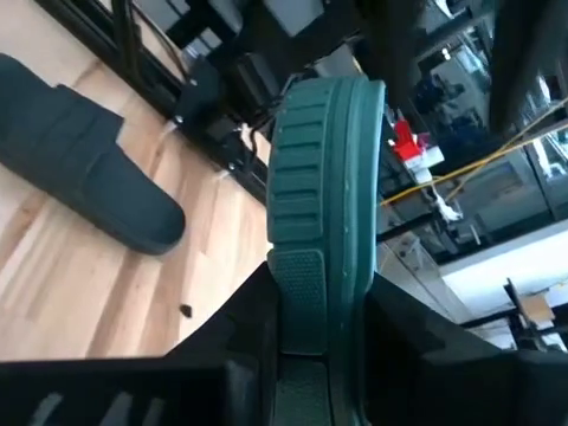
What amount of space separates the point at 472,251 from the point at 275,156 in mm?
6055

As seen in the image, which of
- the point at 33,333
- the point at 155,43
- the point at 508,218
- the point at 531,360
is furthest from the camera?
the point at 508,218

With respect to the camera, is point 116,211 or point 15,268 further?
point 116,211

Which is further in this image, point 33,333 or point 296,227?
point 33,333

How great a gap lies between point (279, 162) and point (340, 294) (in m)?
0.03

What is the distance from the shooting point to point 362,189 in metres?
0.09

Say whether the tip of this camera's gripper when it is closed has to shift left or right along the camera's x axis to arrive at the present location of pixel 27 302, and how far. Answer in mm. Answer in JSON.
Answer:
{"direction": "left", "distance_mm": 210}

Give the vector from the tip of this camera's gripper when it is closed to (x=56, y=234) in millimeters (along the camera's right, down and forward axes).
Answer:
(-213, 1, 231)

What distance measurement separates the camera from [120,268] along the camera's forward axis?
1.248ft

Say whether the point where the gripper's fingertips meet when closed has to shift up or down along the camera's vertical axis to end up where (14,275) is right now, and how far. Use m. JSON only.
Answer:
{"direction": "down", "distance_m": 0.030}

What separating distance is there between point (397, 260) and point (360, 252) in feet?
14.40

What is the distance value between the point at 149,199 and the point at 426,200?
282.9 centimetres

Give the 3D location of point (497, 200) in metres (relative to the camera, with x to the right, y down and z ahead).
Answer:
(2.746, -0.159, 4.951)

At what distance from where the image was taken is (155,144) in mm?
506

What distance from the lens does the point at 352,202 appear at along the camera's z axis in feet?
0.29

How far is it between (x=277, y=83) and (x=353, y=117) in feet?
1.41

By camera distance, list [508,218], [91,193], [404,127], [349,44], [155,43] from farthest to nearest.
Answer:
[508,218], [404,127], [155,43], [349,44], [91,193]

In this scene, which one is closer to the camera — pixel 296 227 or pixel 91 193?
pixel 296 227

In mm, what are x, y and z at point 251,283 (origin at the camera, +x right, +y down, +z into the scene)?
(-8, 17, 92)

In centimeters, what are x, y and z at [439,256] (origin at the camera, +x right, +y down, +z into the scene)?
(225.4, 62.7, 559.1)

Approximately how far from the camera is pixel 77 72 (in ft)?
1.47

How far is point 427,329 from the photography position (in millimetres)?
69

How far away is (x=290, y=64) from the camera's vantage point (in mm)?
488

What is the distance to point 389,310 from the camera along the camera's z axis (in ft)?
0.25

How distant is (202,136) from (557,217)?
5.74m

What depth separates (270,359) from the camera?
0.08 metres

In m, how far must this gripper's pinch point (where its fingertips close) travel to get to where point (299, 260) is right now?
0.02
